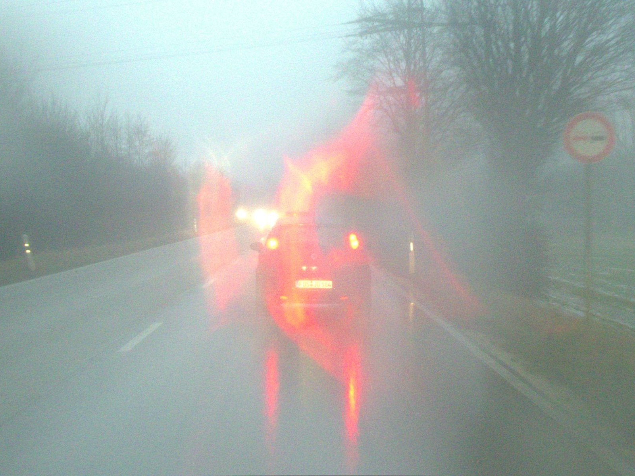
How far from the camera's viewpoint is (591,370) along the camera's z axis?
1291 cm

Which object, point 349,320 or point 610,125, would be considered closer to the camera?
point 610,125

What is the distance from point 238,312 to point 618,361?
626cm

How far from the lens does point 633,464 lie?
876 centimetres

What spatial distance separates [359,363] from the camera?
18.3 m

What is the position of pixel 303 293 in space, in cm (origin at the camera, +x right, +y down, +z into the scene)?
(-18, 74, 1829)

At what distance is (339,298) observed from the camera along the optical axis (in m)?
18.3

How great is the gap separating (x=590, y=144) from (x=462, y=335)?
10.4ft

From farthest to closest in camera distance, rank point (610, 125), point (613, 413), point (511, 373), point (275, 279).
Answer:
point (275, 279) > point (610, 125) > point (511, 373) > point (613, 413)

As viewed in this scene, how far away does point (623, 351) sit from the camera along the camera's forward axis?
1461 cm

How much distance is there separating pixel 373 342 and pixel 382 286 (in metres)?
0.75

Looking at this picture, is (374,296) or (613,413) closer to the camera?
(613,413)

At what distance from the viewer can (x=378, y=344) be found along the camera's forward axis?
1831 centimetres

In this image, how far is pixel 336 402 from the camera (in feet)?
59.9

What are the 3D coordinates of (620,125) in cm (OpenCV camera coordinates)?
(342, -127, 1534)

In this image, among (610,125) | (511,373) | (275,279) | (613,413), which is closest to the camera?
(613,413)

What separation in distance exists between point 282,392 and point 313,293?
140cm

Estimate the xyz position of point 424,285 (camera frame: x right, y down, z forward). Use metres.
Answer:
(2.58, 1.13, 32.76)

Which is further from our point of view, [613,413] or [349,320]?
[349,320]

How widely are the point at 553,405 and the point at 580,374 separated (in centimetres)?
163

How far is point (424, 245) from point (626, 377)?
20111 millimetres

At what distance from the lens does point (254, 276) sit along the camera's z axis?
18.3m

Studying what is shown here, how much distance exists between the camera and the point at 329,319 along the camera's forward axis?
60.2ft
